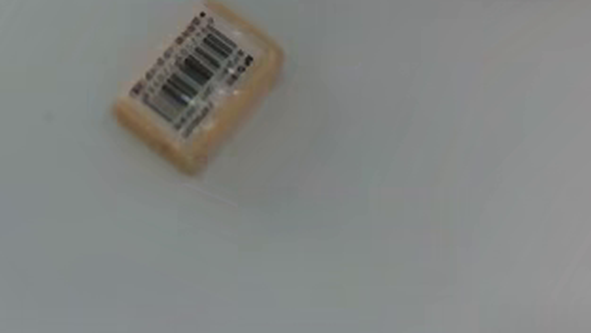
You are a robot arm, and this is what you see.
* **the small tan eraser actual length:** 35 mm.
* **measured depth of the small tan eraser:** 244 mm.
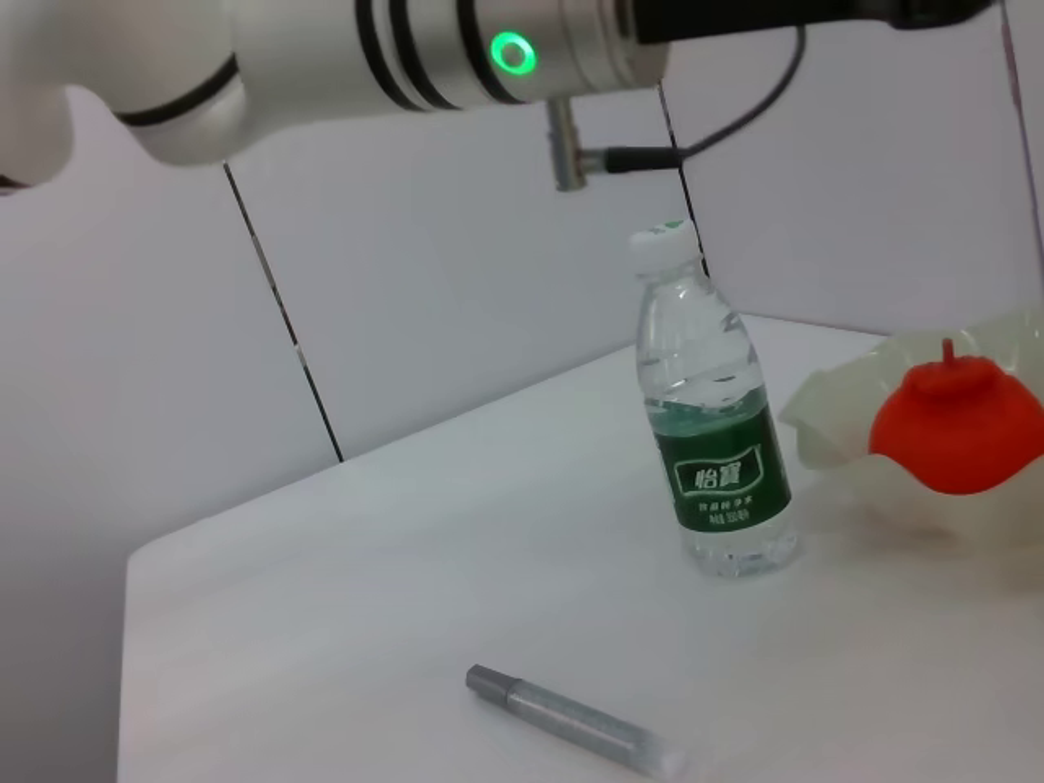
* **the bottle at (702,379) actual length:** 180 mm.
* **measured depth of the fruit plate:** 552 mm.
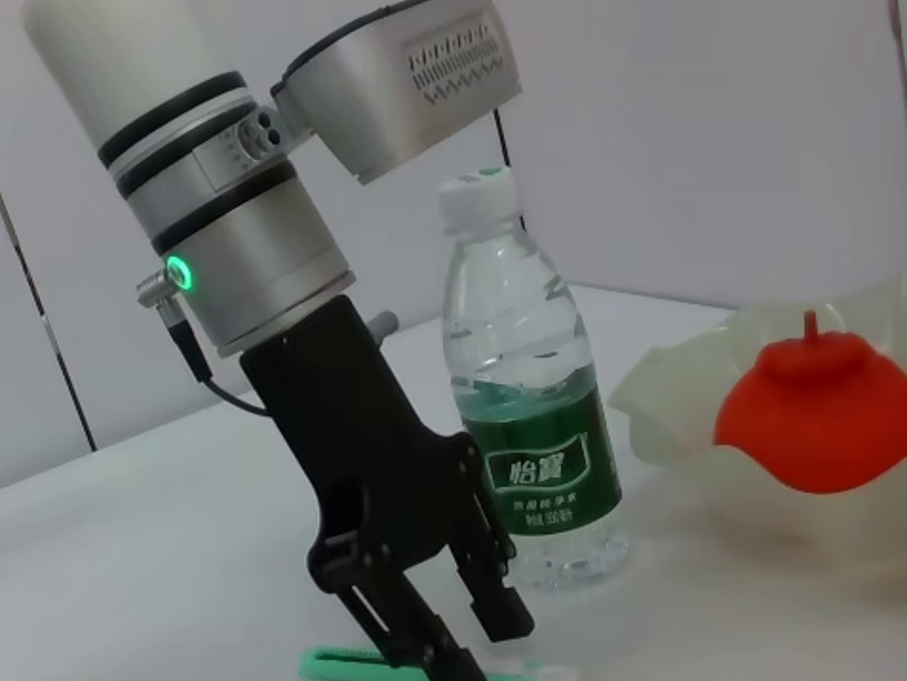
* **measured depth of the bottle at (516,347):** 459 mm.
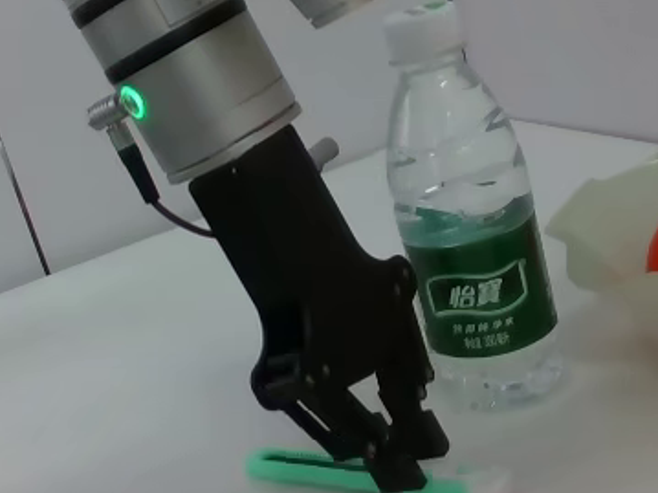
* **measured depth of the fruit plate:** 549 mm.
